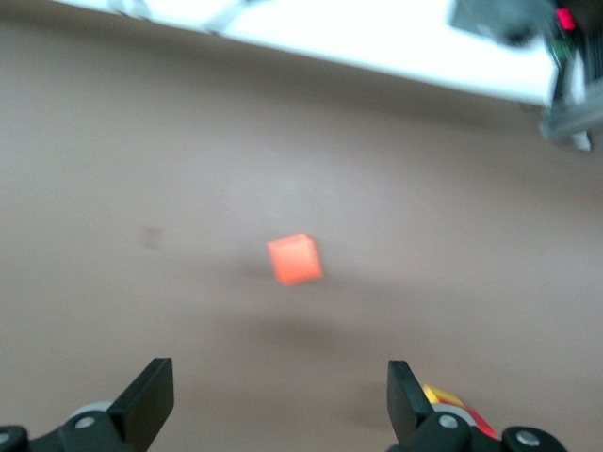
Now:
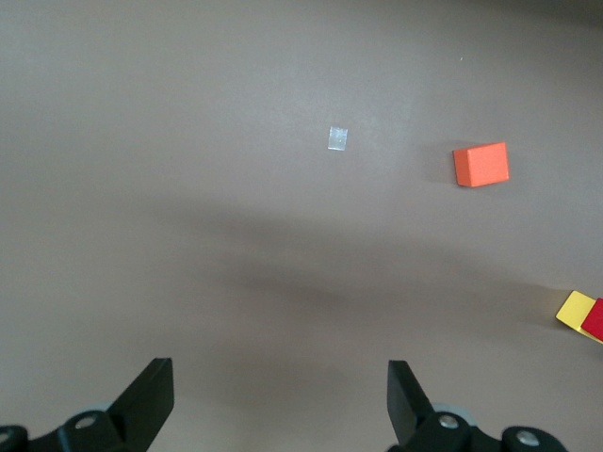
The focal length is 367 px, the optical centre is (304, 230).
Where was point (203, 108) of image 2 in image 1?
[9, 216]
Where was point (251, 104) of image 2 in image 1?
[60, 209]
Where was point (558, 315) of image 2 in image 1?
hidden
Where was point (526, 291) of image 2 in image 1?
[375, 392]
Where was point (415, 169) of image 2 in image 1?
[236, 267]
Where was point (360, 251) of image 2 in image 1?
[186, 359]
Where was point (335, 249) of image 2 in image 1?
[159, 357]
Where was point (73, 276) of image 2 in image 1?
out of view
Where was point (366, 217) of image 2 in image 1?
[188, 321]
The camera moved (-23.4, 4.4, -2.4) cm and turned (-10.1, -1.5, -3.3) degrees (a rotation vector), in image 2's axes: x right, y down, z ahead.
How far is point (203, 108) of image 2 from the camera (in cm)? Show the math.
Same point in image 1: (9, 216)
Lens distortion: small
With the camera's turn undone = (9, 216) rotated by (10.1, 1.5, 3.3) degrees = (20, 134)
Shift in x = 20 - 203 = -183 px
Pixels from centre = 20 - 304 = -284 px
Depth = (focal length · move right - pixels from centre · move ahead) / shift = (367 · (-23.4) - (-284) · (-2.4)) / (-183) = (-8587.8 - 681.6) / (-183) = -9269.4 / (-183) = 50.7 cm
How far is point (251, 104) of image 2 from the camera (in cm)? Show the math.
Same point in image 1: (60, 209)
Lens distortion: small
With the camera's turn undone = (60, 209) rotated by (10.1, 1.5, 3.3) degrees = (70, 130)
Shift in x = 70 - 251 = -181 px
Pixels from centre = 70 - 304 = -234 px
Depth = (focal length · move right - pixels from centre · move ahead) / shift = (367 · (-23.4) - (-234) · (-2.4)) / (-181) = (-8587.8 - 561.6) / (-181) = -9149.4 / (-181) = 50.5 cm
